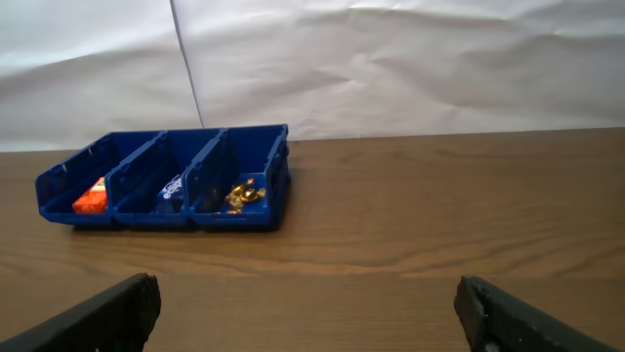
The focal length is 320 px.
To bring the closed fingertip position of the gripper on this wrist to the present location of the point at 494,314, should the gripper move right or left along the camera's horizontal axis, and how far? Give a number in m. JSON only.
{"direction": "right", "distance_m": 0.047}

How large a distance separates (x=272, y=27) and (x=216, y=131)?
191 mm

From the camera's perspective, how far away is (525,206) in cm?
39.4

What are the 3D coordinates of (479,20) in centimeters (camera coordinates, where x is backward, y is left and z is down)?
(-48.5, -25.8, -24.3)

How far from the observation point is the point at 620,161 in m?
0.463

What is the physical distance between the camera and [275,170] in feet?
1.310

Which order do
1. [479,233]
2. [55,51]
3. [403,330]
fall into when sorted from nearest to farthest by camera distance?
[403,330] < [479,233] < [55,51]

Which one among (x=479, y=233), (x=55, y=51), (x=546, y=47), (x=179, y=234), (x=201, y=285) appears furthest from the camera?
(x=55, y=51)

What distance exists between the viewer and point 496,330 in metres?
0.080

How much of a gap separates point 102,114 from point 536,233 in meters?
0.739

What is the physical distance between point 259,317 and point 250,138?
273mm

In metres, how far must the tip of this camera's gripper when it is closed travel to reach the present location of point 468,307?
0.047

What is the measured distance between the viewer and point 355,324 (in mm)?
276

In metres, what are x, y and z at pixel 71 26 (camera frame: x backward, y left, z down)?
(-0.546, 0.411, -0.262)

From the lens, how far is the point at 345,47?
1.698 ft

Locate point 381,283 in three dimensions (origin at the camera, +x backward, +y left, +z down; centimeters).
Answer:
(-31.1, -6.9, 10.1)

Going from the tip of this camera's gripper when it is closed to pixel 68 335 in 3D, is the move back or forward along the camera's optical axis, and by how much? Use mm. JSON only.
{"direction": "back", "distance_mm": 37}

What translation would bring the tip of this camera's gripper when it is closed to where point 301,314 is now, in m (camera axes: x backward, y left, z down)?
(-0.189, 0.009, 0.092)

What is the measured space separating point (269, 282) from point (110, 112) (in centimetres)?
51.2

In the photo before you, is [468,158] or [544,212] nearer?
[544,212]

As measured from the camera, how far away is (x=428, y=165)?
1.639ft

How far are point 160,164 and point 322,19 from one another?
333 mm

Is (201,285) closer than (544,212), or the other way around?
(201,285)

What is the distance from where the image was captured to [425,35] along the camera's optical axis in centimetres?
50.2

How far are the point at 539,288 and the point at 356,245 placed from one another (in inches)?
6.84

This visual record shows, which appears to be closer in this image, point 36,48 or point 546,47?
point 546,47

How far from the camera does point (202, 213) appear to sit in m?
0.373
